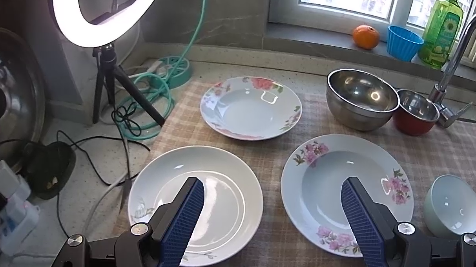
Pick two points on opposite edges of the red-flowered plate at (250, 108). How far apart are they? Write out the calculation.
Real size ≈ 18.1 cm
Opposite edges: (199, 108), (302, 108)
Size in the image = 302 - 199 = 103 px
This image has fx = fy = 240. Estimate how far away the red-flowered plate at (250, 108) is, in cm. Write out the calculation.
Distance from the camera = focal length · real size / size in the image = 240 · 18.1 / 103 = 42.2 cm
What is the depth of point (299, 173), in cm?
33.8
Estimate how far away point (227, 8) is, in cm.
55.4
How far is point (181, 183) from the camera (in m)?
0.33
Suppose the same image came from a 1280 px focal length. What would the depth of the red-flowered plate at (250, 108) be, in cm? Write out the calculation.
Distance from the camera = focal length · real size / size in the image = 1280 · 18.1 / 103 = 224.9 cm
